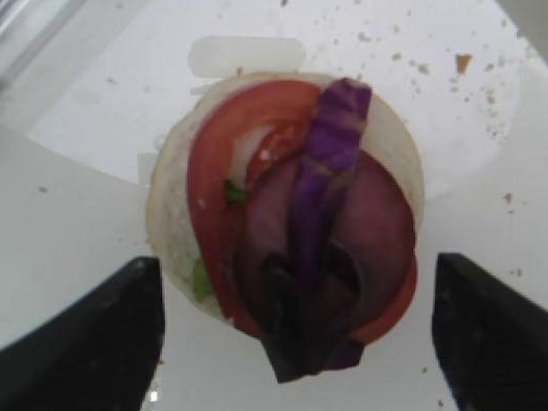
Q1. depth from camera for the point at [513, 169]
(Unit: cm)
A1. Maybe 18.6 centimetres.

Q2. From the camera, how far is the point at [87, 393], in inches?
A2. Maybe 3.3 inches.

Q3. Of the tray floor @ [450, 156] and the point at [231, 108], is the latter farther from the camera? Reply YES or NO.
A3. NO

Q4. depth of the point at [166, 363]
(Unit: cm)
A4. Approximately 20.4 centimetres.

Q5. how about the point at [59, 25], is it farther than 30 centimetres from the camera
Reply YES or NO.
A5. NO

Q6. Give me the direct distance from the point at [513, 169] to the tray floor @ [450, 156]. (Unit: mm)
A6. Around 25 millimetres.

